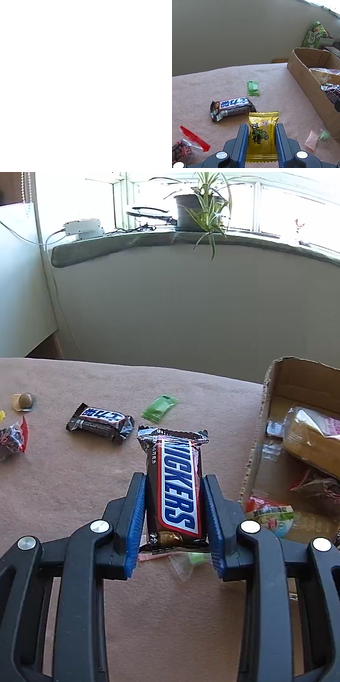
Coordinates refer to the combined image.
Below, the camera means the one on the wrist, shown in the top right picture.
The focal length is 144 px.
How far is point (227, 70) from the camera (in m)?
0.343
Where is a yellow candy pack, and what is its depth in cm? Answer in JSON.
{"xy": [262, 137], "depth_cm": 11.3}
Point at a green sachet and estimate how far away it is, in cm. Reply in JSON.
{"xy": [253, 88], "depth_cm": 31.0}
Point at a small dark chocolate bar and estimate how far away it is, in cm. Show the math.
Position in the image: (231, 108)
Opposite edges: (209, 112), (251, 101)
Span in pixels = sqrt((251 - 209)**2 + (112 - 101)**2) = 43 px
Actual span ~ 7.9 cm
Depth = focal length * actual span / span in pixels = 144 * 7.9 / 43 = 26.5 cm
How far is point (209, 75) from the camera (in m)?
0.315
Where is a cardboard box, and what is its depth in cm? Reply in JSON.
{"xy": [301, 71], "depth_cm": 33.7}
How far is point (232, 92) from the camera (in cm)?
29.4
